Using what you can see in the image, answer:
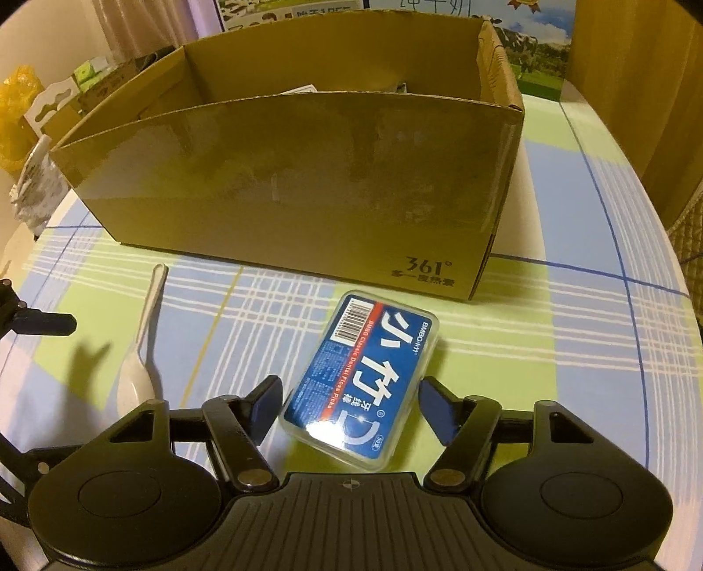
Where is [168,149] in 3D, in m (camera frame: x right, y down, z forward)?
(-0.100, -0.084, 0.148)

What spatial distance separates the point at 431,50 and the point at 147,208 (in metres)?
0.28

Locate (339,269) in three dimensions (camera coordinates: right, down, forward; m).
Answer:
(-0.006, -0.021, 0.208)

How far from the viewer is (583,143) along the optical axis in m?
0.28

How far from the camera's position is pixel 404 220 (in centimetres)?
15.4

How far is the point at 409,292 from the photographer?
0.21 m

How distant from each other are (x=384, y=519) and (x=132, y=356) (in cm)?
21.1

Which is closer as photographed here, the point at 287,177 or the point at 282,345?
the point at 287,177

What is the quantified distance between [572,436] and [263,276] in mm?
210

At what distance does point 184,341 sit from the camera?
210mm

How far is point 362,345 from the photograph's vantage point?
16.0cm

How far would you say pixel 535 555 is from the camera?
33 mm

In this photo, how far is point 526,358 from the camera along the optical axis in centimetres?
17.7

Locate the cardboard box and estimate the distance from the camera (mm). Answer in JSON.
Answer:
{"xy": [308, 176], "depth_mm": 146}

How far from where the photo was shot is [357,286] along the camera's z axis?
21.7 centimetres

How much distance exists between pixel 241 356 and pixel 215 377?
22mm

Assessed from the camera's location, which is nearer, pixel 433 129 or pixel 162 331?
pixel 433 129

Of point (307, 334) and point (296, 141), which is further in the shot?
point (307, 334)

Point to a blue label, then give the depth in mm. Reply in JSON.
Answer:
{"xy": [363, 378], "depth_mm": 151}
